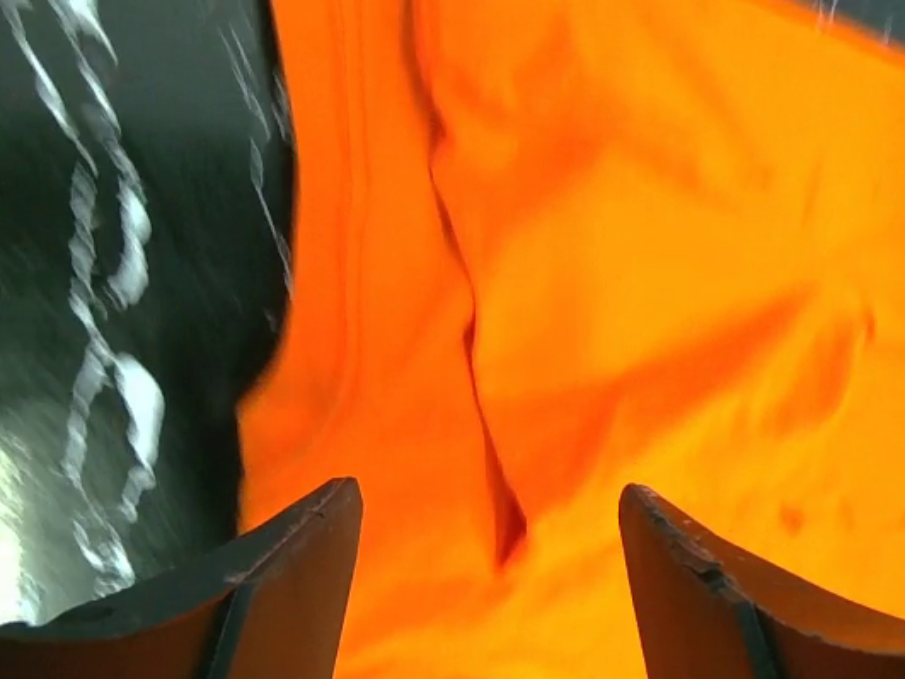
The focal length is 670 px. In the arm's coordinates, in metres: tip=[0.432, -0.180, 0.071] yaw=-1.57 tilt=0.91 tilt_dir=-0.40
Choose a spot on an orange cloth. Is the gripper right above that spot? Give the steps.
Orange cloth: pixel (706, 251)
Spot straight below the gripper: (417, 474)
Error right in the image ≈ 0.103 m
Error up in the image ≈ 0.073 m
Image right, in the arm's axes = (cos(yaw), sin(yaw)) = (cos(-1.57), sin(-1.57)) = (0.001, -1.000)
Image up, in the arm's axes = (-sin(yaw), cos(yaw)) = (1.000, 0.001)
Move = error right × image right + error up × image up = 0.103 × (0.001, -1.000) + 0.073 × (1.000, 0.001) = (0.073, -0.103) m
Goal = tip + move = (0.432, -0.180) + (0.073, -0.103) = (0.505, -0.283) m
Length of the move = √(0.073² + (-0.103)²) = 0.126 m
Lined up (within 0.02 m)? 0.126 ≥ 0.02, so no
